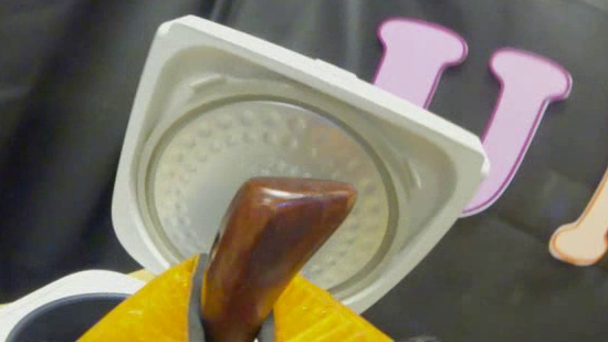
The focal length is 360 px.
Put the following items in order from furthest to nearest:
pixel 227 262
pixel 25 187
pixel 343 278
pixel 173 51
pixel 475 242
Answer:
pixel 25 187
pixel 475 242
pixel 343 278
pixel 173 51
pixel 227 262

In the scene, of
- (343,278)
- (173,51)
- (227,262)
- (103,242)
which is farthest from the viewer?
(103,242)

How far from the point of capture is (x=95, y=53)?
0.52 m

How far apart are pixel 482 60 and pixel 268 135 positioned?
385 mm

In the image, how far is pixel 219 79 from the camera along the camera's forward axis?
0.19 meters

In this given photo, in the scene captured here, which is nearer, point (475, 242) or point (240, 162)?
point (240, 162)

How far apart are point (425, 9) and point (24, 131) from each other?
2.358 feet

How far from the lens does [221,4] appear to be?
21.78 inches

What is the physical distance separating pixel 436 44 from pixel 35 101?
2.219ft

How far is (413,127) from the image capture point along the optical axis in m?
0.18

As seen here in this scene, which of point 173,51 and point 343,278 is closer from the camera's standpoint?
point 173,51

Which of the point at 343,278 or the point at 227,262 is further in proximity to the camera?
the point at 343,278

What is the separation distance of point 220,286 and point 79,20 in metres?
0.64

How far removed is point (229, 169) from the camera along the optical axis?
0.683 ft

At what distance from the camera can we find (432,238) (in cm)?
20.6

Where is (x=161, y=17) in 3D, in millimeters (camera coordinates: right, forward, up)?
(-248, 539, 309)

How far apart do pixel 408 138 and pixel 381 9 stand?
0.37m

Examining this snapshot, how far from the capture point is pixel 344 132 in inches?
7.67

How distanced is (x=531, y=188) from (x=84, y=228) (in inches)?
31.31

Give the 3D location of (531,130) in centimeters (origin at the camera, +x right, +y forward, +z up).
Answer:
(31.8, 41.5, 4.5)

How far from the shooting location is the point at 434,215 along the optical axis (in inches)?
7.99

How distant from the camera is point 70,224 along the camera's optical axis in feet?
2.00

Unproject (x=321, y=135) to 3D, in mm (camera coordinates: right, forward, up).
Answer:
(10, 197, 22)
